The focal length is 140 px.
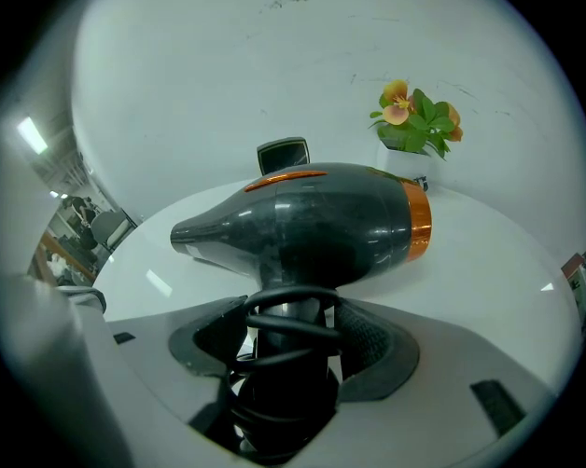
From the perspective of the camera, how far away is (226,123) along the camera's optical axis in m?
0.228

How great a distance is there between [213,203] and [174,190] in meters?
0.372

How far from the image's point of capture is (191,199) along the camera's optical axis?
0.279 meters

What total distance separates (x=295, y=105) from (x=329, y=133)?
0.073 meters

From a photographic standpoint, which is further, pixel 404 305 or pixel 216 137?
pixel 216 137

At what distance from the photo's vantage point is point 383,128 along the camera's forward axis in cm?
14.9

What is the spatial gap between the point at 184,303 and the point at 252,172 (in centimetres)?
28.1

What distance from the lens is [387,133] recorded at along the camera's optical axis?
0.137 metres

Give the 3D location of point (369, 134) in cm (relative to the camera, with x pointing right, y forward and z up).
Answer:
(12.1, 17.7, 15.5)

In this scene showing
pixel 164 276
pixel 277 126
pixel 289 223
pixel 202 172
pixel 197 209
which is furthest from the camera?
pixel 202 172

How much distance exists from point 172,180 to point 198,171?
18.8 centimetres

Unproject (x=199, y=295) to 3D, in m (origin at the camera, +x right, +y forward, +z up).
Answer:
(-0.107, 0.136, -0.070)

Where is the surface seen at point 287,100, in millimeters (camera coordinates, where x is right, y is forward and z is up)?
(-8, 175, 215)

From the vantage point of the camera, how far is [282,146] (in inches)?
5.93

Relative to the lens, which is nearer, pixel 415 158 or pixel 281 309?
pixel 281 309

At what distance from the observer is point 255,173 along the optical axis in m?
0.300

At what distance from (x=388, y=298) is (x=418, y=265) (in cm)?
5.0

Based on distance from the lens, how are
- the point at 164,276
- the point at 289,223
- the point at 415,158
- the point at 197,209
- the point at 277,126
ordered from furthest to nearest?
the point at 197,209, the point at 277,126, the point at 164,276, the point at 415,158, the point at 289,223

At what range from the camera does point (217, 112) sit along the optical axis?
0.212 metres

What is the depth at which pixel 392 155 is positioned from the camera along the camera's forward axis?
0.470ft

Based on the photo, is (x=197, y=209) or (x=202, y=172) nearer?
(x=197, y=209)

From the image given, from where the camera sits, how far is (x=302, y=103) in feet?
0.570

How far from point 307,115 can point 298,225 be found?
212 mm
